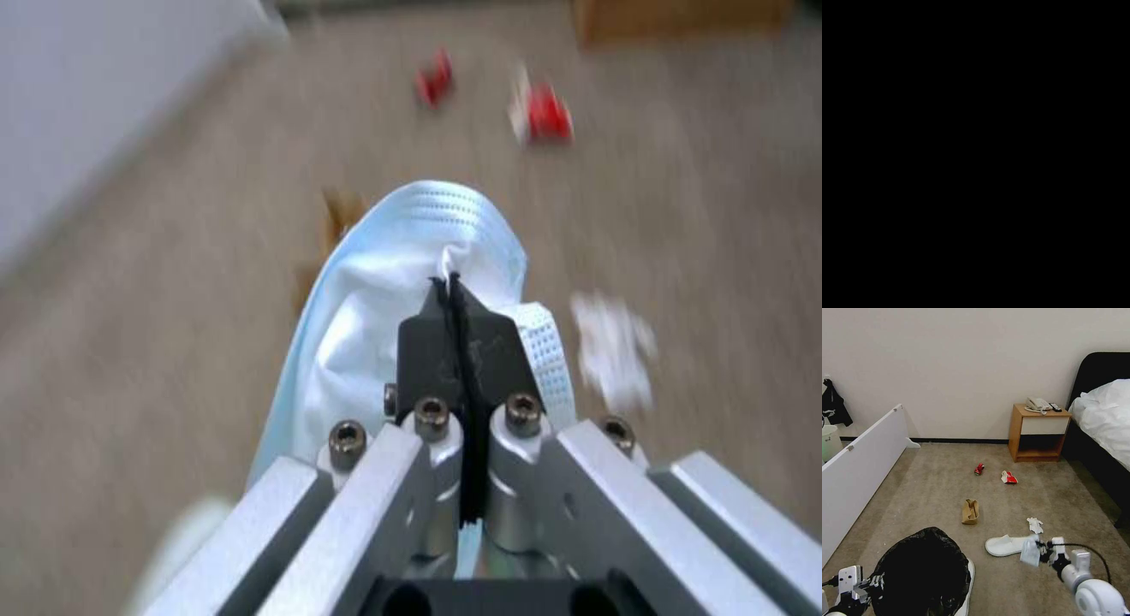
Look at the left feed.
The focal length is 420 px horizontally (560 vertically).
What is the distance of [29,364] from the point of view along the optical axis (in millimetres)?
701

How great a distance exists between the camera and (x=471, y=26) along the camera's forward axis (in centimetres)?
129.3

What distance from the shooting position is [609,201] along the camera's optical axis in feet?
2.337

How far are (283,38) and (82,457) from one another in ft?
4.144

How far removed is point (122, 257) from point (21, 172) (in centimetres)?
21.6

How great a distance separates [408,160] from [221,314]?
44.3cm

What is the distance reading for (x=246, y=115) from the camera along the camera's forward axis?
1.172 metres

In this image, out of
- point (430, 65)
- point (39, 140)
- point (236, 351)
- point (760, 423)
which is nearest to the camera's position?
point (760, 423)

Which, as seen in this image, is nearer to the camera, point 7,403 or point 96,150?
point 7,403

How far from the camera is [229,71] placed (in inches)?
51.62

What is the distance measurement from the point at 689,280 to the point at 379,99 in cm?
80.0

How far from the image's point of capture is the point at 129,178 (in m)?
1.022

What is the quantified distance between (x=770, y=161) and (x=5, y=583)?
1187 millimetres

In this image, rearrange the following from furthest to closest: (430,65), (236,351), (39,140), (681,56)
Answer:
(430,65) > (681,56) > (39,140) > (236,351)

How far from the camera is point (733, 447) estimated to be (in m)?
0.446

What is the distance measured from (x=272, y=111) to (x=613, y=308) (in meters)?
0.980

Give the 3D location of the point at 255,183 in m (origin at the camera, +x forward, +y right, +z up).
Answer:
(0.941, -0.356, 0.217)

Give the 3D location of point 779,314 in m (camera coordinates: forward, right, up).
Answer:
(0.532, 0.472, -0.004)

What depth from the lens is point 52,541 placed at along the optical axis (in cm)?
50.7

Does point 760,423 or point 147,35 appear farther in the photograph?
point 147,35

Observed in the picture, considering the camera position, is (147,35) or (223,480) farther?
(147,35)

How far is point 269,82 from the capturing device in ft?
4.244

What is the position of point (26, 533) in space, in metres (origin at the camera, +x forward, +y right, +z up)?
(0.518, -0.483, -0.209)
